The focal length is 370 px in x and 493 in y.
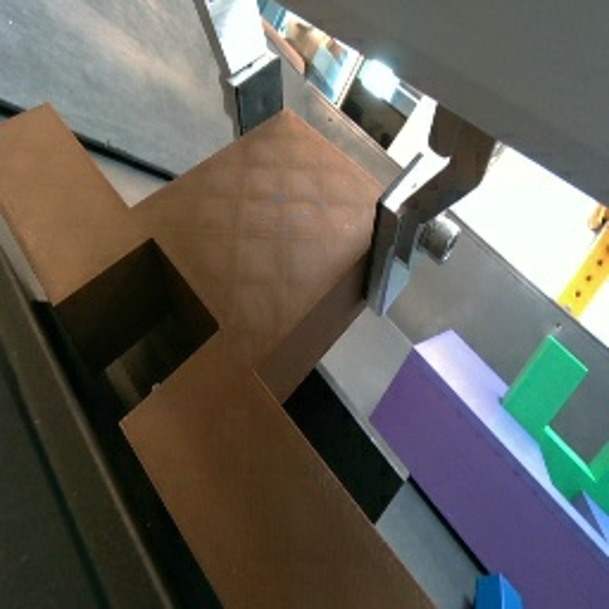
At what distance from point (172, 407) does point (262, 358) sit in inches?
0.93

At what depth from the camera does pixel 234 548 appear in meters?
0.076

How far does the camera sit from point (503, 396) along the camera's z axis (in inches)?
12.46

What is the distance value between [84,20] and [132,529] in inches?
11.92

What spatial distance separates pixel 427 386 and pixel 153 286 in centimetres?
17.6

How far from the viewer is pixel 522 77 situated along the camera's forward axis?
0.057 meters

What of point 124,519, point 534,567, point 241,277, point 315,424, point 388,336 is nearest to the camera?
point 124,519

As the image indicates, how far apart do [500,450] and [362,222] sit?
0.160 metres

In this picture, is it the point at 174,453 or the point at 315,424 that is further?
the point at 315,424

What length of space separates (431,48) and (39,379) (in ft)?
0.297

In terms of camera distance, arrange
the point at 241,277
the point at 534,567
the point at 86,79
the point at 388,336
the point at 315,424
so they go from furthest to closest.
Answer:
the point at 388,336
the point at 86,79
the point at 534,567
the point at 315,424
the point at 241,277

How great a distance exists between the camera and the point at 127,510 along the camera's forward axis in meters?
0.069

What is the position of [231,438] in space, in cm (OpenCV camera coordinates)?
(-1.5, 2.3, 8.6)

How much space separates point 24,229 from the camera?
107 mm

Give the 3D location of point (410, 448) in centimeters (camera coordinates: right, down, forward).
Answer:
(7.2, 6.9, 23.7)

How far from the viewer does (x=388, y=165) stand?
0.564 metres

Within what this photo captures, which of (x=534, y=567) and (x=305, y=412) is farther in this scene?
(x=534, y=567)

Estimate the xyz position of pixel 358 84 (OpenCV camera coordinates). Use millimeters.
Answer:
(416, -1141, 2556)

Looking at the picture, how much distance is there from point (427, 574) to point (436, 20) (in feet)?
0.616

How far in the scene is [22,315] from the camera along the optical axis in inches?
3.25

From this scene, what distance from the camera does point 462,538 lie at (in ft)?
0.757

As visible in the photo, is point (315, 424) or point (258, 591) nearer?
point (258, 591)

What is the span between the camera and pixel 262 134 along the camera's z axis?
13.3 centimetres
